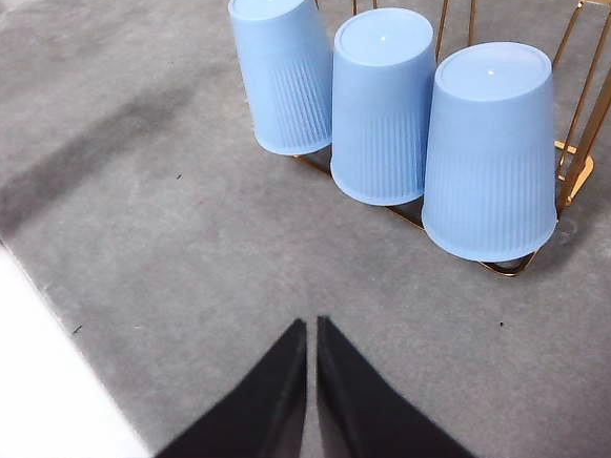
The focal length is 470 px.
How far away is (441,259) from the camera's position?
1.142 feet

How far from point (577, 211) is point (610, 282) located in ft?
0.190

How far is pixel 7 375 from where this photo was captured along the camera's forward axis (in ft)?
1.198

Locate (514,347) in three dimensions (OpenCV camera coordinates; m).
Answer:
(0.134, 0.076, 0.305)

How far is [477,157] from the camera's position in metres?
0.247

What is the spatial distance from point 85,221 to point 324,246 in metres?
0.227

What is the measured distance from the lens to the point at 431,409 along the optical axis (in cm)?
29.5

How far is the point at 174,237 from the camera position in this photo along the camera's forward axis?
40.8cm

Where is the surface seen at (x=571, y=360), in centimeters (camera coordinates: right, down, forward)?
(16.4, 8.1, 29.4)

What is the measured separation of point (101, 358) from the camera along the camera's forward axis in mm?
358

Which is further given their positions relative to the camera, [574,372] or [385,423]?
[574,372]

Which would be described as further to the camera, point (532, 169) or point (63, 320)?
point (63, 320)

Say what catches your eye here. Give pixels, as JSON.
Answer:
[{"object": "cupholder", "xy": [597, 96]}]

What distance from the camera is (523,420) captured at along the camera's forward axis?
0.925ft

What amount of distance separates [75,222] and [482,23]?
0.444 meters

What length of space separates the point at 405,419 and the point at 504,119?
19.5 cm

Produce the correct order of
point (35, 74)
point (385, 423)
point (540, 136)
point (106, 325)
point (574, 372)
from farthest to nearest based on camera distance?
point (35, 74) → point (106, 325) → point (574, 372) → point (540, 136) → point (385, 423)

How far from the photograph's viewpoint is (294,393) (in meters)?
0.095
